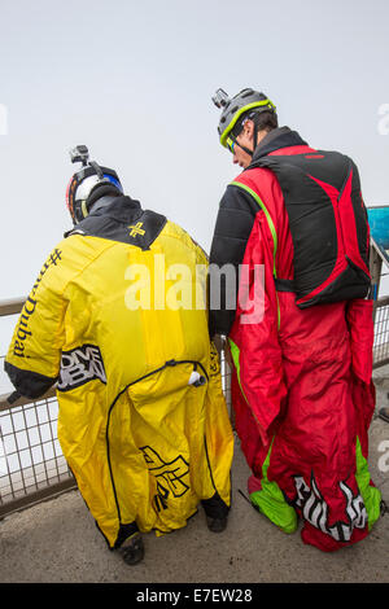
Q1. how long is the person in red wingsuit located at x=296, y=323 actually, not in the image
Answer in m. Return JSON.
A1. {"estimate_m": 1.70}

Q2. Please report the distance between the lens and the person in yellow wingsuit located at x=126, y=364. Answer in m. Return JSON.
A2. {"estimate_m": 1.46}

Q3. is the person in red wingsuit located at x=296, y=323 thinner than 1 meter across
Return JSON.
A3. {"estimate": true}

Q4. Compute the norm of the vector from the person in yellow wingsuit located at x=126, y=364 to the wingsuit arm wing located at x=258, y=333. Answer in m. Return JSON.
A4. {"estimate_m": 0.48}

Q5. would the person in yellow wingsuit located at x=126, y=364 be more than 0.4 meters across
Return JSON.
A5. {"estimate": true}

